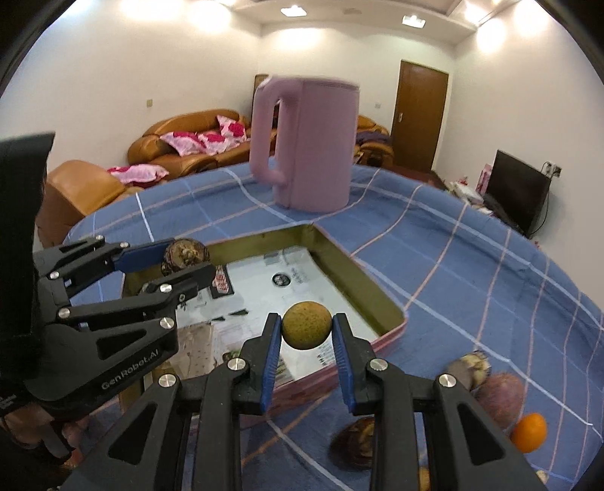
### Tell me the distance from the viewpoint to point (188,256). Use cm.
Point (188,256) sits about 14.6 cm away.

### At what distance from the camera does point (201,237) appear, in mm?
288 mm or so.

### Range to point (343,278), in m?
Point (343,278) sits about 0.221 m away.

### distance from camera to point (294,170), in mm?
Estimated at 331 mm.

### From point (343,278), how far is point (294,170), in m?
Best guess: 0.195 m.

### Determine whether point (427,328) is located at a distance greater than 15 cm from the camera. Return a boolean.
True

